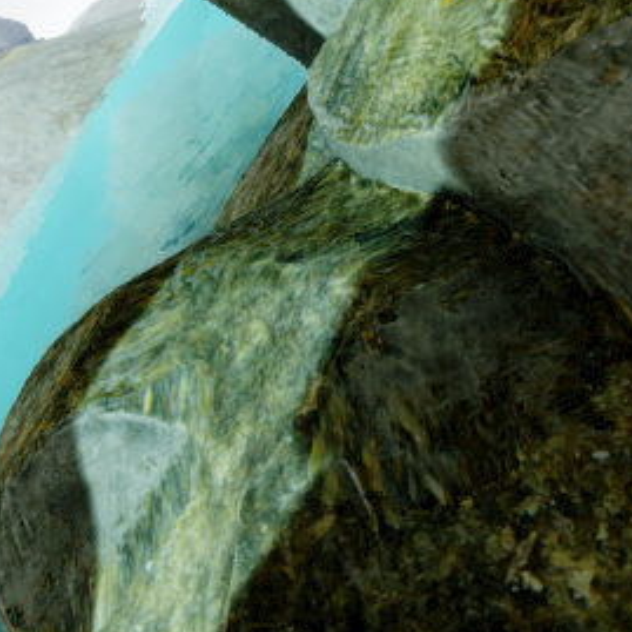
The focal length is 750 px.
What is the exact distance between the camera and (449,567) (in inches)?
64.4

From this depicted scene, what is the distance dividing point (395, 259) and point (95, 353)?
1.38 m

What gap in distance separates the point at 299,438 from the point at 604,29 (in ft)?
3.92

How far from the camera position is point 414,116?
2205mm

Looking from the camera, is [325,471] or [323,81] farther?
[323,81]

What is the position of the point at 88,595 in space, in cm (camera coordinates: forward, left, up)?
(256, 78, -95)

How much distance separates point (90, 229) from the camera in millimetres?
34746

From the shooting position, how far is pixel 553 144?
5.71 ft

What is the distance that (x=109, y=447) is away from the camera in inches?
104

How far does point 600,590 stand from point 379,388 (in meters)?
0.69

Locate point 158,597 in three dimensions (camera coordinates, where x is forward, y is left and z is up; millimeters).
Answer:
(2304, 486, -863)

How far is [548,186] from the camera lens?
1.80 metres

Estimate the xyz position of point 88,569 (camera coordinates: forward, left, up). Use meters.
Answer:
(2.59, 0.79, -0.88)

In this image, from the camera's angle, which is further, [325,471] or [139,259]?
[139,259]

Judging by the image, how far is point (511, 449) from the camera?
5.53 feet

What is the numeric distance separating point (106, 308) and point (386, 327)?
1545 mm

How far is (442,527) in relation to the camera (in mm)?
1686

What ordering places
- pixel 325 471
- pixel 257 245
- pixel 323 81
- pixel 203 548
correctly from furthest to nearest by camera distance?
pixel 323 81
pixel 257 245
pixel 203 548
pixel 325 471

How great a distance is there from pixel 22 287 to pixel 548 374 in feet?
137

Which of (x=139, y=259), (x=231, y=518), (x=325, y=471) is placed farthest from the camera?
(x=139, y=259)

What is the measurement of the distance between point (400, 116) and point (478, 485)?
3.82 ft

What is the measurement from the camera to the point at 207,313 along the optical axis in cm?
269

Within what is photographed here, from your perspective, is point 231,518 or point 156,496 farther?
point 156,496
